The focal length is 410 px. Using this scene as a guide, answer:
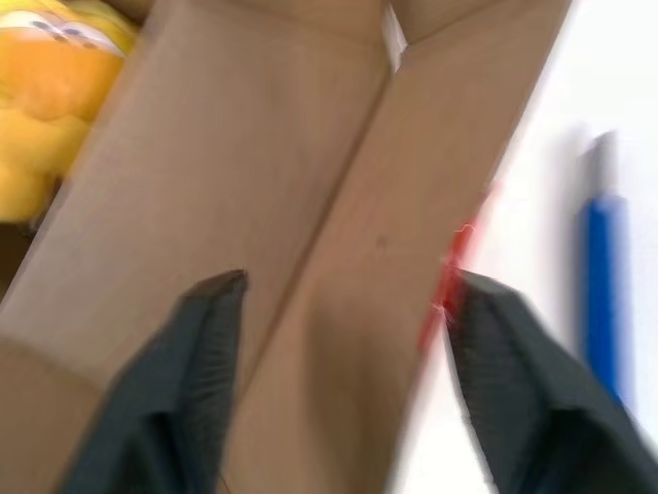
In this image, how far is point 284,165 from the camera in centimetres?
16.9

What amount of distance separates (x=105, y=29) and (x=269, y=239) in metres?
0.117

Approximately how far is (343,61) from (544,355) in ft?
0.488

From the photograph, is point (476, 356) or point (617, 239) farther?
point (617, 239)

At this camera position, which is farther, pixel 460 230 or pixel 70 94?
pixel 70 94

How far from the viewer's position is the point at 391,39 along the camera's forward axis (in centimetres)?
17.0

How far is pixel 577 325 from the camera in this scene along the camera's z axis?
0.166 meters

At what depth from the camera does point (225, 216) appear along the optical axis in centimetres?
16.2

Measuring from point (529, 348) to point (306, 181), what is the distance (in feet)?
0.389

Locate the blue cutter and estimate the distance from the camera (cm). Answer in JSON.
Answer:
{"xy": [601, 278], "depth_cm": 16.0}

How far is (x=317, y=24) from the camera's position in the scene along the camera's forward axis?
0.173m

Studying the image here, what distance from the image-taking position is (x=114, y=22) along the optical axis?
0.590 ft

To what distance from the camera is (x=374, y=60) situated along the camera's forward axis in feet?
0.574

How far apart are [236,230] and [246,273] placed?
2.65 inches

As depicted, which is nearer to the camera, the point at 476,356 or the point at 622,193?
the point at 476,356

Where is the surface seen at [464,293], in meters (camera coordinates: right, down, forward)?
(0.029, 0.010, 0.082)

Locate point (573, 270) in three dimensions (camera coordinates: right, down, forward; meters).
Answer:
(0.109, 0.010, 0.172)

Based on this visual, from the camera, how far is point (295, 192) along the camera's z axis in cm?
16.8
